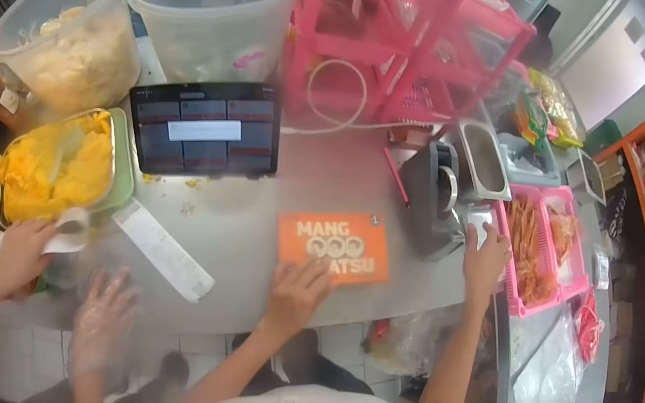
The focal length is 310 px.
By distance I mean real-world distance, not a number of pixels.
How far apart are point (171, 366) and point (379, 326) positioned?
32.26 inches

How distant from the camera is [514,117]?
0.665 metres

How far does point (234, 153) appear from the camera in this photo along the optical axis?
50.8cm

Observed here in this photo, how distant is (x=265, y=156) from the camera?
1.716 feet

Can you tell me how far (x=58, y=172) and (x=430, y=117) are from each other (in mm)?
770

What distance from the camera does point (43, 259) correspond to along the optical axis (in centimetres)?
30.8

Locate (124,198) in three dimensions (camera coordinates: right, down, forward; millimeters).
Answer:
(-336, -10, 450)

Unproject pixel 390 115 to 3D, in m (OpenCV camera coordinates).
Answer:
(0.144, -0.175, 0.611)

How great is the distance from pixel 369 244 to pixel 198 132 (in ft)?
1.084

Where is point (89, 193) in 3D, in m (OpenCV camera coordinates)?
(-0.376, -0.020, 0.399)

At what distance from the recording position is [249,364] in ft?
1.245

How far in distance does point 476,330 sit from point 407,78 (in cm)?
42.7

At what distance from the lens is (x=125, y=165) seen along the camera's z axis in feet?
1.548

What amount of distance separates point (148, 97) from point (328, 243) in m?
0.373

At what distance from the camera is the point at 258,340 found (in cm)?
39.4

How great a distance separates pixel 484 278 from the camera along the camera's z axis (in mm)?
371

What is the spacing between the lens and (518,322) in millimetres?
568
